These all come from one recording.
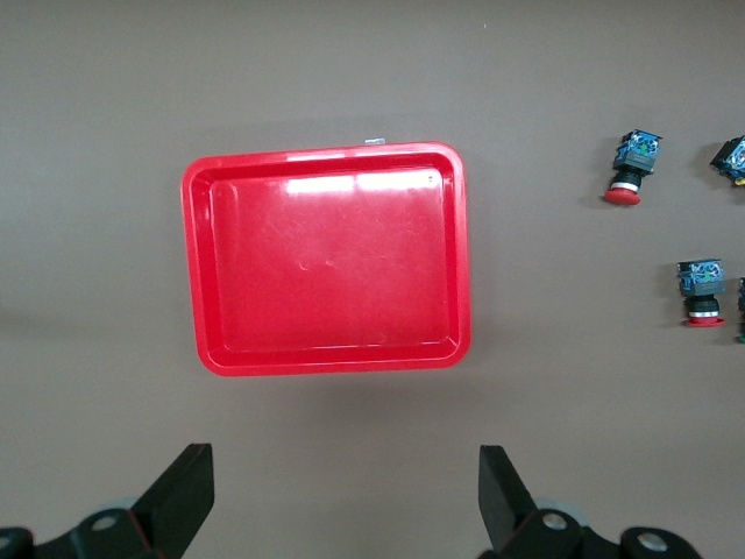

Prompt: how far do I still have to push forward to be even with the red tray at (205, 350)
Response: 396 millimetres

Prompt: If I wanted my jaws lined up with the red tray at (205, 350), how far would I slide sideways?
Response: left by 204 millimetres

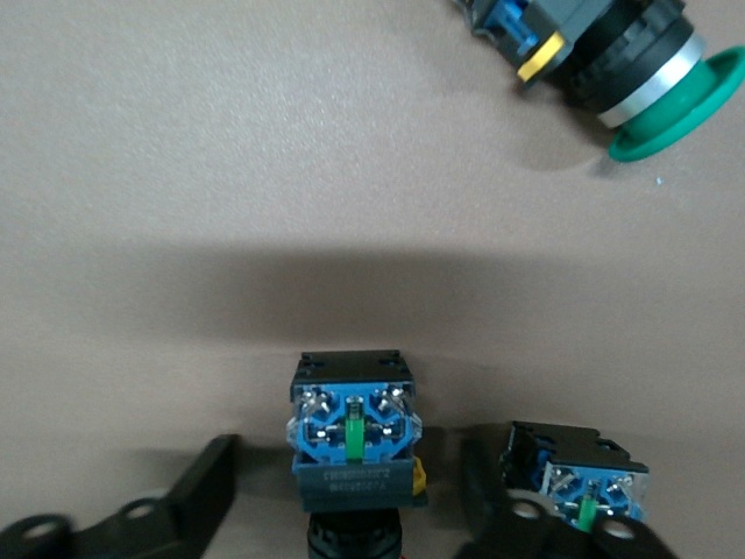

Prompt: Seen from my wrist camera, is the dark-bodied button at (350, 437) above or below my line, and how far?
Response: up by 25 millimetres

